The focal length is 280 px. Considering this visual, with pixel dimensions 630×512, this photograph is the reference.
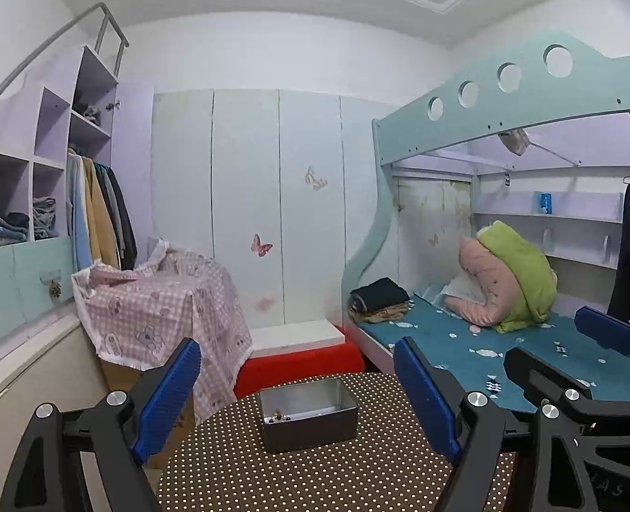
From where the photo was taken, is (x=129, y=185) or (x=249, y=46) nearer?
(x=129, y=185)

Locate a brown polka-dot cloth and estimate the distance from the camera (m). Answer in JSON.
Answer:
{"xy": [298, 501], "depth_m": 0.265}

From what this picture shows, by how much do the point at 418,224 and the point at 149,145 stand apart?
1.825 m

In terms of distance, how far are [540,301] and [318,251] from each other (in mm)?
1379

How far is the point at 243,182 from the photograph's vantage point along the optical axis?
1590 millimetres

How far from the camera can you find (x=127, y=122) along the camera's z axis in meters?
1.254

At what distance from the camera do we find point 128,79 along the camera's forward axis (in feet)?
4.121

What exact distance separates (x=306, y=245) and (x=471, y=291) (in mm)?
1055

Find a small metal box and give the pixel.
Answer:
[308,415]

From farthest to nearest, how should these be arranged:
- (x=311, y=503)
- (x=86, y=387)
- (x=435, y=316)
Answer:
(x=435, y=316) > (x=86, y=387) > (x=311, y=503)

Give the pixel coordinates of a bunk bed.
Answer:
(506, 353)

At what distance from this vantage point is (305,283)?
1772 millimetres

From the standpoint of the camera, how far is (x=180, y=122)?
1428 millimetres

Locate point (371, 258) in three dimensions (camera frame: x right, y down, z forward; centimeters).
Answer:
(37.3, 1.8, 184.9)

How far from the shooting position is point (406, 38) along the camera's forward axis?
179.5 centimetres

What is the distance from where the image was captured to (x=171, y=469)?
296 millimetres

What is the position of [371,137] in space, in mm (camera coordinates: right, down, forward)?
(389, -799, 1782)

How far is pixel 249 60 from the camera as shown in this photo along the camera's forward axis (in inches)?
59.01

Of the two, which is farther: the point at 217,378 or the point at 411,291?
the point at 411,291

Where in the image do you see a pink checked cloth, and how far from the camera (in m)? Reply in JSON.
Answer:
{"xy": [160, 307], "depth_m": 0.819}

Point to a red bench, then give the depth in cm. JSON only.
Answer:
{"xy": [298, 362], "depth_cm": 140.7}

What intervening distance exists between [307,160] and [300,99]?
41.7cm
